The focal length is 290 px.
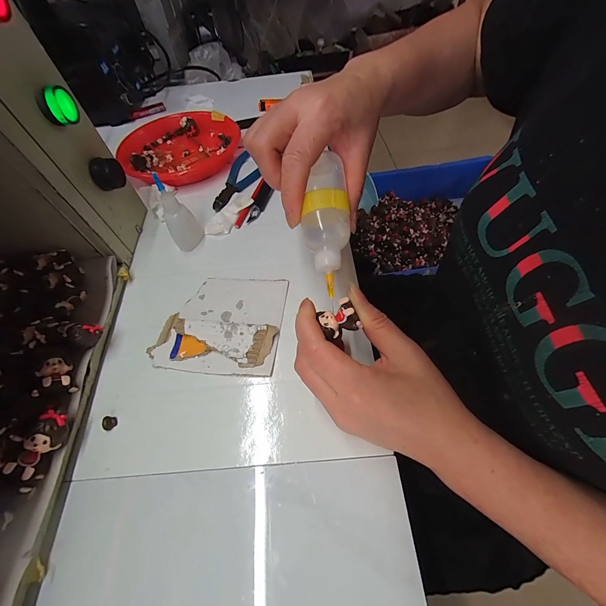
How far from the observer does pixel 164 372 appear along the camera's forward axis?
26.7 centimetres

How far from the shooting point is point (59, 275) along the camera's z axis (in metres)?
0.28

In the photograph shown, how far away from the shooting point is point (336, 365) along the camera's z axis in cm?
18.3

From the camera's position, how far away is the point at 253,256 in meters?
0.34

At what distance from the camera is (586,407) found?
0.478 feet

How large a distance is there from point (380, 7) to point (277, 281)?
2.70 meters

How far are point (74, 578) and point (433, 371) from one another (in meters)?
0.49

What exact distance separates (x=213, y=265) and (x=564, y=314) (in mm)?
302

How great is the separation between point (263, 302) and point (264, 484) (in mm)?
159

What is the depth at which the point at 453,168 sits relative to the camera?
2.874 ft

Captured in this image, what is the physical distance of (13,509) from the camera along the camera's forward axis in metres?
0.20

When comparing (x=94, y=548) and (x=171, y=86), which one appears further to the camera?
(x=171, y=86)

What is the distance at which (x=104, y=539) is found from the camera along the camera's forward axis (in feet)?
1.29

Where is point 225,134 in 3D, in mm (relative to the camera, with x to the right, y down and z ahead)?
(-126, -274, 475)

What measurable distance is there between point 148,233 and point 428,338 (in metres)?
0.36

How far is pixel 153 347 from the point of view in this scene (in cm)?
27.8

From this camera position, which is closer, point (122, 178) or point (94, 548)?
point (122, 178)

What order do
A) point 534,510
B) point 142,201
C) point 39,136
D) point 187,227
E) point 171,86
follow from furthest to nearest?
point 171,86 → point 142,201 → point 187,227 → point 39,136 → point 534,510

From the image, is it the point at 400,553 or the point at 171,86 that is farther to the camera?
the point at 171,86

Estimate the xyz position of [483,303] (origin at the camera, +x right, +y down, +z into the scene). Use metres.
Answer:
(0.136, 0.000, 0.220)

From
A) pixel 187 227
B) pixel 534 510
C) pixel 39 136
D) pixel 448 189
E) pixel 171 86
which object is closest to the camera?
pixel 534 510

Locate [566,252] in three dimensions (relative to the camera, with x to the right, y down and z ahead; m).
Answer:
(0.145, -0.028, 0.161)

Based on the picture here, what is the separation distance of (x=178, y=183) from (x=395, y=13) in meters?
2.35
